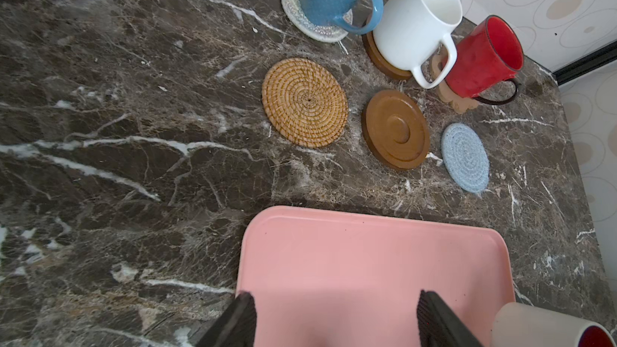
**Question:** In gripper-forward terms, how far away is the pale blue-grey round coaster near column 465, row 158 from the tips in metres?
**Answer:** 0.299

**Question:** Need the left-right offset of the pink tray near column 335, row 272 wrt the fingertips. [metres] Count right as positive.
**Answer:** +0.002

**Question:** How far should the end effector advance along its axis to be level with the rattan coaster near column 303, row 94 in metres?
**Answer:** 0.242

